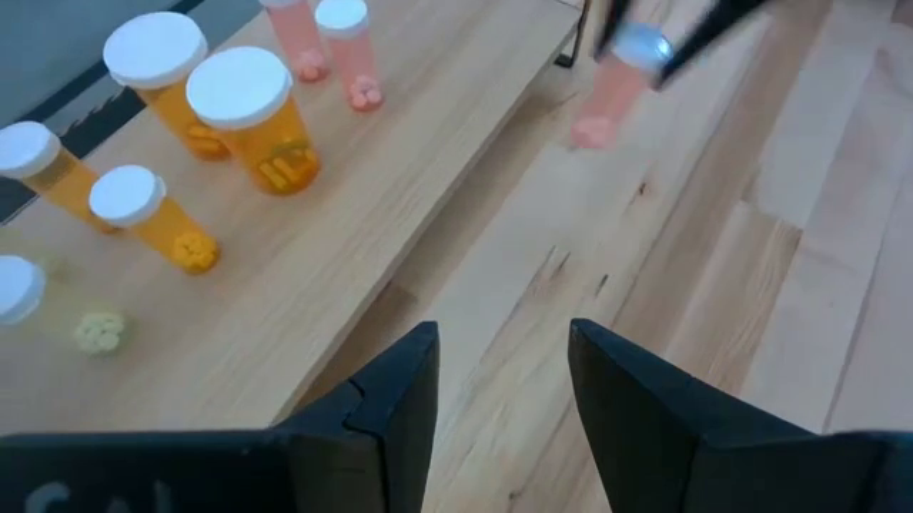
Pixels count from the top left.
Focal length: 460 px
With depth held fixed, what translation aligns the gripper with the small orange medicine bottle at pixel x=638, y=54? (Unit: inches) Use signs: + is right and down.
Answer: (2.6, -2.8)
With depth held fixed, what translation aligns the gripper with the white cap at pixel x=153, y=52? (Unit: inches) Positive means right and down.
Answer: (-6.2, -2.9)
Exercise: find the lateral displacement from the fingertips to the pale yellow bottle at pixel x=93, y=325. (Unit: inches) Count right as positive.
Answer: -7.5
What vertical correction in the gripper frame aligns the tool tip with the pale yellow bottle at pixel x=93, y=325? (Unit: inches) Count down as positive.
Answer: 2.0
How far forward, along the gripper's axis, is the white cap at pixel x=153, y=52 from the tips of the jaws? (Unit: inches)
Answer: 5.5
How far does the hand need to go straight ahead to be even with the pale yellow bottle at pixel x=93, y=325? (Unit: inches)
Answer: 4.0
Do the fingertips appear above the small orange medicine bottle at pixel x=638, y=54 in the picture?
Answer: no
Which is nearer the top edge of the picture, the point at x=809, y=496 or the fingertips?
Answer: the fingertips
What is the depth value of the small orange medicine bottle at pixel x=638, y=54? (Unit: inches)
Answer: 7.9
